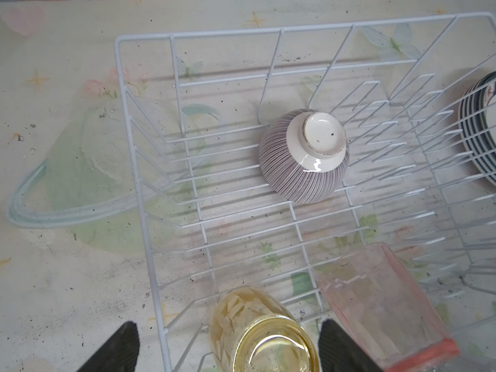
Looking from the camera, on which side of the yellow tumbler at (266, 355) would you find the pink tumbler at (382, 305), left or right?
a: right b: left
a

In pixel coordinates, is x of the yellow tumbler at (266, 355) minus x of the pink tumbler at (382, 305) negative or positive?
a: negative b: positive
a

